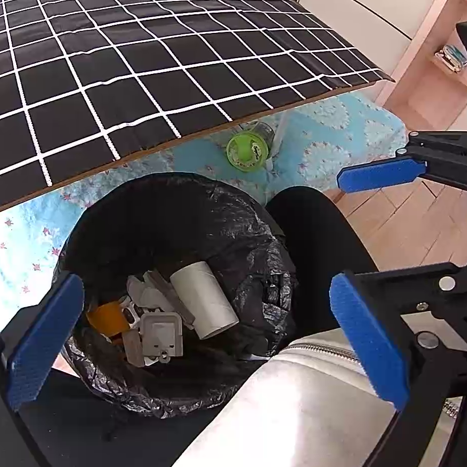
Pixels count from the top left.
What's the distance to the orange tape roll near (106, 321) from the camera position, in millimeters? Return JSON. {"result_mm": 350}
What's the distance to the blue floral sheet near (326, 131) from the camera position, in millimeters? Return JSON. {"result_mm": 715}
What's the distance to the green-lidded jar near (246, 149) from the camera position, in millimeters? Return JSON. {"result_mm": 544}
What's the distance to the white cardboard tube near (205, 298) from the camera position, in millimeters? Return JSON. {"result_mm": 387}
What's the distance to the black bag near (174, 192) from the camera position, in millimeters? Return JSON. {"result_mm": 333}
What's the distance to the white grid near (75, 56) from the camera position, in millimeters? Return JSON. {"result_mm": 246}
